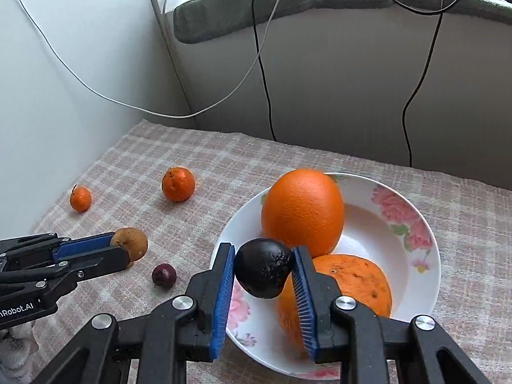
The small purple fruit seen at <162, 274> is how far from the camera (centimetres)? 22.4
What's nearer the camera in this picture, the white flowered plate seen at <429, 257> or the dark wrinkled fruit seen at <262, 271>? dark wrinkled fruit
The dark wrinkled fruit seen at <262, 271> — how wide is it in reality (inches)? 1.0
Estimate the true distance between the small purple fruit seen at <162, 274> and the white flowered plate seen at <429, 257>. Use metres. 0.226
